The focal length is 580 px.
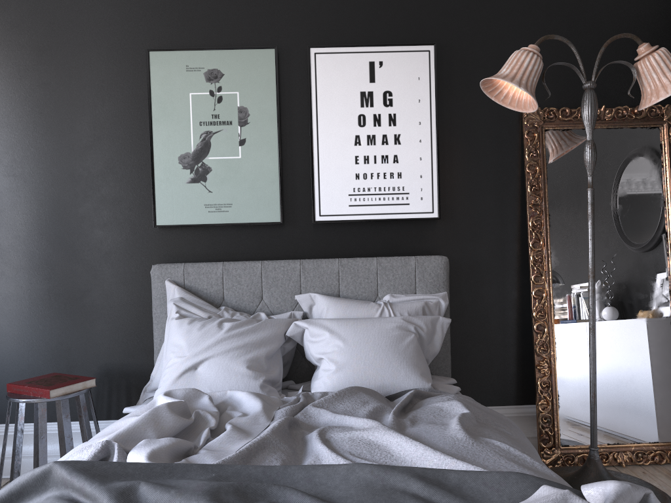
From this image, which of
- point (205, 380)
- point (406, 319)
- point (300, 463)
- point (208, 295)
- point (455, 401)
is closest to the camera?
point (300, 463)

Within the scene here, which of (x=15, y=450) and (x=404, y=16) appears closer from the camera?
(x=15, y=450)

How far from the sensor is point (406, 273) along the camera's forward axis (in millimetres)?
3478

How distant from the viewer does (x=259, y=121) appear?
11.6ft

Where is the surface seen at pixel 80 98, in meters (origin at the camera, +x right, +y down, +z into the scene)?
(-1.56, -1.01, 3.56)

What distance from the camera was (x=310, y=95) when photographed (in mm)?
3533

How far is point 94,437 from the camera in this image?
222 cm

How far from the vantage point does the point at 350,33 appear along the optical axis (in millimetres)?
3580

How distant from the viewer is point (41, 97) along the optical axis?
3550 millimetres

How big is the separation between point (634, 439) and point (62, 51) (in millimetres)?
4196

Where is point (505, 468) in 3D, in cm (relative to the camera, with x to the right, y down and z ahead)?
(55, 66, 187)

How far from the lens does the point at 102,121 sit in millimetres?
3563

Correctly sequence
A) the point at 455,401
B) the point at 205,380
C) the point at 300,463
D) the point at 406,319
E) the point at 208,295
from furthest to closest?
the point at 208,295, the point at 406,319, the point at 205,380, the point at 455,401, the point at 300,463

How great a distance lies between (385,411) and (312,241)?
145cm

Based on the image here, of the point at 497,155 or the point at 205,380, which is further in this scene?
the point at 497,155

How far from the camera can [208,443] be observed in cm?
203

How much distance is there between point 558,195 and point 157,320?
100 inches

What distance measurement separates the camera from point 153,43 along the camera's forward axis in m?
3.55

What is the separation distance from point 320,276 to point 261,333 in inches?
23.1

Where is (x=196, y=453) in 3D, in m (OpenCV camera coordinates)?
(-0.48, 0.66, 2.02)

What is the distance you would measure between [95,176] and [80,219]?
0.28 metres

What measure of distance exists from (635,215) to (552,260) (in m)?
0.59

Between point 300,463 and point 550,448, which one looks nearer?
point 300,463
